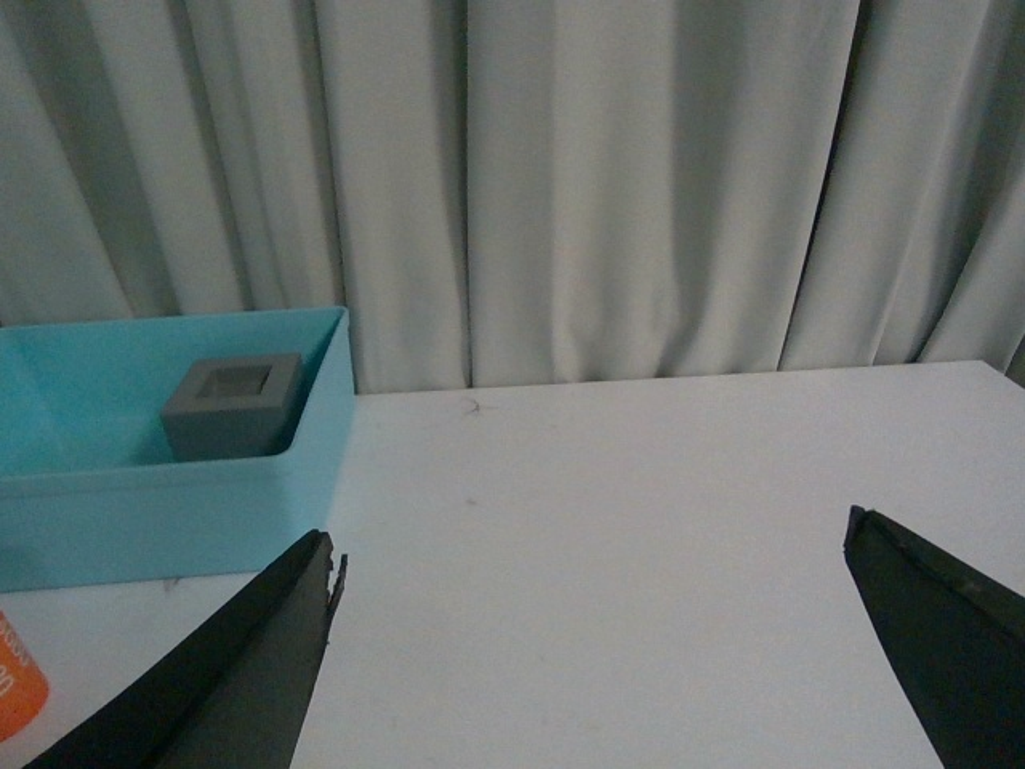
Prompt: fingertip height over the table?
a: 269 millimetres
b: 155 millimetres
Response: a

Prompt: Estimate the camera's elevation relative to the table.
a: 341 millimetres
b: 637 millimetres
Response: a

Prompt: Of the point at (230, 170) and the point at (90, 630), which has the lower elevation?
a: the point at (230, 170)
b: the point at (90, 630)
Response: b

